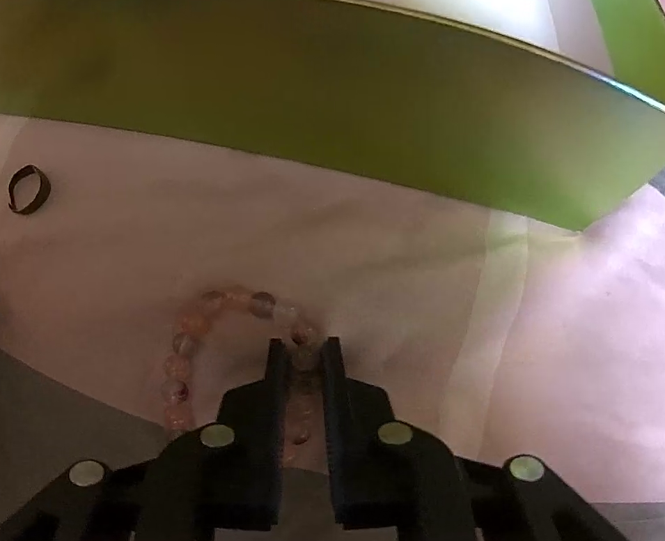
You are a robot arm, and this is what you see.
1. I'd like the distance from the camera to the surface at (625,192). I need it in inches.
About 4.4 inches from the camera.
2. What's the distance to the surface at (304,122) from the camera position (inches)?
4.8 inches.
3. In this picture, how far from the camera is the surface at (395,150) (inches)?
5.0 inches or so.
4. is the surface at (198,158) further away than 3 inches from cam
yes
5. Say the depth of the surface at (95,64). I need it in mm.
It's about 107 millimetres away.
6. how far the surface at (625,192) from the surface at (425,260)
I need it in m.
approx 0.072 metres
